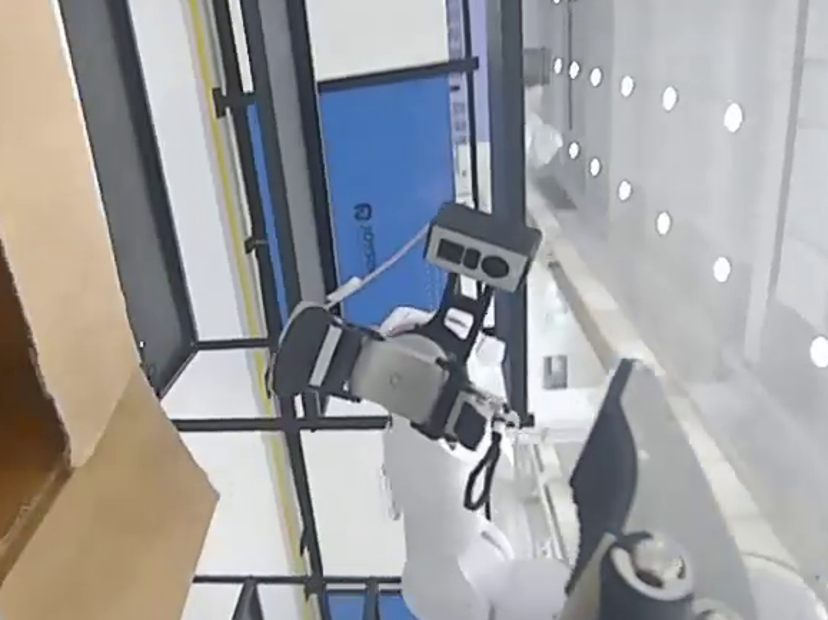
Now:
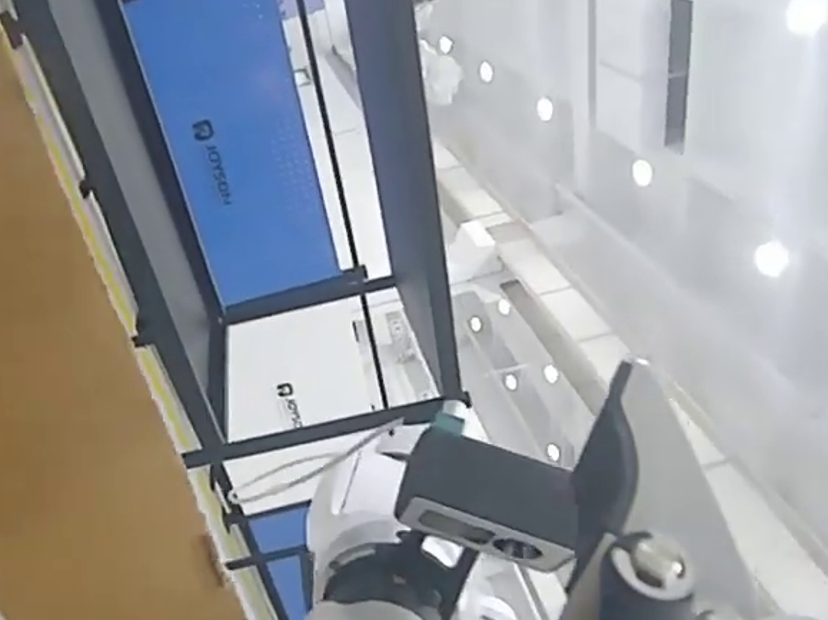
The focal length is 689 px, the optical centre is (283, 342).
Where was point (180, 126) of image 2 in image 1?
[344, 205]
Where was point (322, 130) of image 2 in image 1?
hidden
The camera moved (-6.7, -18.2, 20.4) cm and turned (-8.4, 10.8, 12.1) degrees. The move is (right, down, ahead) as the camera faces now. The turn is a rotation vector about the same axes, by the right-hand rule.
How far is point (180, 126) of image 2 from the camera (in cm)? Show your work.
In image 1: (344, 205)
Lens distortion: small
Corrected for the turn = (344, 205) rotated by (8.4, -10.8, -12.1) degrees = (172, 99)
Disparity in y = 99 - 126 = -27 px
Pixels from centre = 99 - 342 = -243 px
Depth = (focal length * move down - pixels from centre * move ahead) / disparity = (689 * (-18.2) - (-243) * 20.4) / (-27) = (-12539.8 - (-4957.2)) / (-27) = -7582.6 / (-27) = 280.8 cm
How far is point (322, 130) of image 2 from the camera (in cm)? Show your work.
In image 1: hidden, so can't triangulate
Depth ~ 300.1 cm
